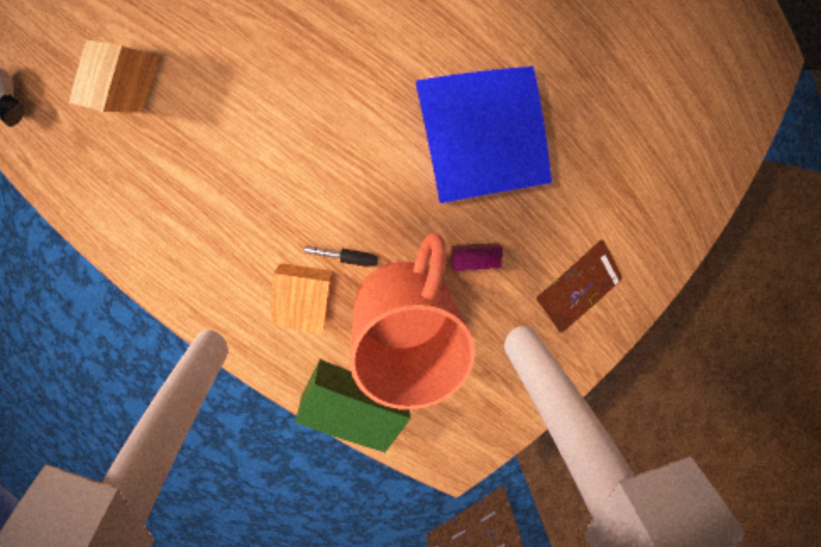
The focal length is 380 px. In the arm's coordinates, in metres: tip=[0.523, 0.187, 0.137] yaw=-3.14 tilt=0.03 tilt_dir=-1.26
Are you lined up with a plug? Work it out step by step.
Plug: pixel (346, 256)
Spot straight below the gripper: (366, 221)
Offset right in the picture ≈ -0.016 m
Offset up in the picture ≈ -0.025 m
Picture right, in the arm's axes = (cos(yaw), sin(yaw)) = (cos(-3.14), sin(-3.14)) = (-1.000, -0.002)
Picture up, in the arm's axes = (-sin(yaw), cos(yaw)) = (0.002, -1.000)
Move = offset right × picture right + offset up × picture up = -0.016 × (-1.000, -0.002) + (-0.025) × (0.002, -1.000) = (0.016, 0.025) m
New position = tip + move = (0.523, 0.187) + (0.016, 0.025) = (0.539, 0.212) m
Distance to move = √(0.016² + 0.025²) = 0.030 m
Lined up (within 0.02 m)? 0.030 ≥ 0.02, so no
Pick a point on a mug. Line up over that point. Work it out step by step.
Mug: pixel (410, 341)
Spot straight below the gripper: (366, 221)
Offset right in the picture ≈ 0.038 m
Offset up in the picture ≈ -0.107 m
Picture right, in the arm's axes = (cos(yaw), sin(yaw)) = (cos(-3.14), sin(-3.14)) = (-1.000, -0.002)
Picture up, in the arm's axes = (-sin(yaw), cos(yaw)) = (0.002, -1.000)
Move = offset right × picture right + offset up × picture up = 0.038 × (-1.000, -0.002) + (-0.107) × (0.002, -1.000) = (-0.038, 0.107) m
New position = tip + move = (0.523, 0.187) + (-0.038, 0.107) = (0.485, 0.294) m
Distance to move = √((-0.038)² + 0.107²) = 0.114 m
Lined up before moving (within 0.02 m)? 0.114 ≥ 0.02, so no
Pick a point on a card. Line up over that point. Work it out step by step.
Card: pixel (579, 287)
Spot straight below the gripper: (366, 221)
Offset right in the picture ≈ 0.200 m
Offset up in the picture ≈ -0.060 m
Picture right, in the arm's axes = (cos(yaw), sin(yaw)) = (cos(-3.14), sin(-3.14)) = (-1.000, -0.002)
Picture up, in the arm's axes = (-sin(yaw), cos(yaw)) = (0.002, -1.000)
Move = offset right × picture right + offset up × picture up = 0.200 × (-1.000, -0.002) + (-0.060) × (0.002, -1.000) = (-0.200, 0.060) m
New position = tip + move = (0.523, 0.187) + (-0.200, 0.060) = (0.323, 0.247) m
Distance to move = √((-0.200)² + 0.060²) = 0.209 m
Lined up before moving (within 0.02 m)? 0.209 ≥ 0.02, so no
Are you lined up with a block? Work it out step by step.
Block: pixel (300, 297)
Spot straight below the gripper: (366, 221)
Offset right in the picture ≈ -0.053 m
Offset up in the picture ≈ -0.054 m
Picture right, in the arm's axes = (cos(yaw), sin(yaw)) = (cos(-3.14), sin(-3.14)) = (-1.000, -0.002)
Picture up, in the arm's axes = (-sin(yaw), cos(yaw)) = (0.002, -1.000)
Move = offset right × picture right + offset up × picture up = -0.053 × (-1.000, -0.002) + (-0.054) × (0.002, -1.000) = (0.053, 0.054) m
New position = tip + move = (0.523, 0.187) + (0.053, 0.054) = (0.576, 0.241) m
Distance to move = √(0.053² + 0.054²) = 0.076 m
Lined up (within 0.02 m)? 0.076 ≥ 0.02, so no
